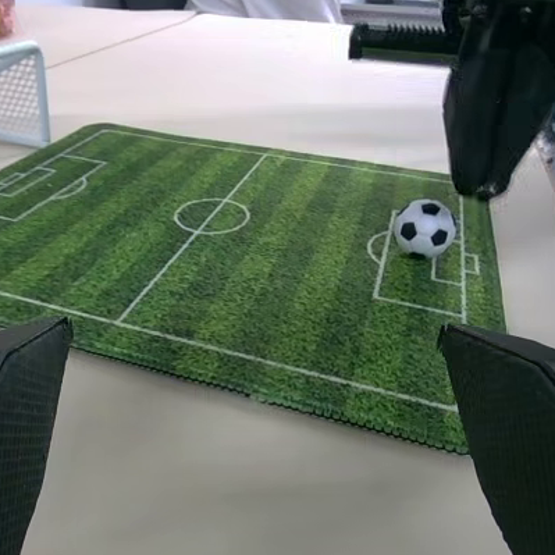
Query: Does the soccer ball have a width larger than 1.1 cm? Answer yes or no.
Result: Yes.
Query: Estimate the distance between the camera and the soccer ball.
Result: From the lens, the soccer ball is about 20.4 cm away.
